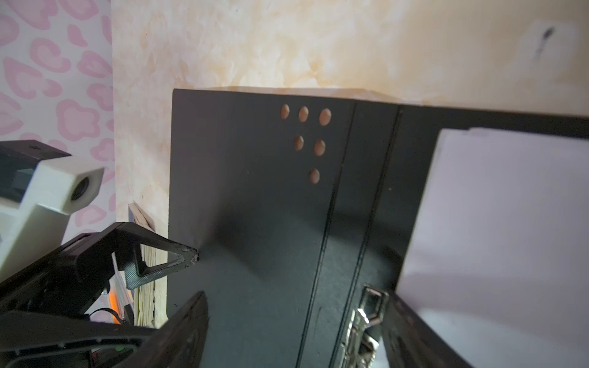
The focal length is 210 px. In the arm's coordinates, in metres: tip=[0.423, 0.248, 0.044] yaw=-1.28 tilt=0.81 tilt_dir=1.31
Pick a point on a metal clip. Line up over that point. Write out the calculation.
Metal clip: at (360, 346)
Going straight down, the gripper lands at: (324, 276)
Gap right in the picture ≈ 0.023 m
Gap up in the picture ≈ -0.026 m
Picture right, in the arm's axes = (cos(yaw), sin(yaw)) = (cos(-1.28), sin(-1.28)) = (0.287, -0.958)
Picture up, in the arm's axes = (-sin(yaw), cos(yaw)) = (0.958, 0.287)
Move = gap right × picture right + gap up × picture up = 0.023 × (0.287, -0.958) + (-0.026) × (0.958, 0.287) = (-0.018, -0.029) m
Target = tip + move = (0.423, 0.248) + (-0.018, -0.029) = (0.405, 0.219) m
Length of the move = √((-0.018)² + (-0.029)²) = 0.034 m
Already lined up (within 0.02 m)? 0.034 ≥ 0.02, so no
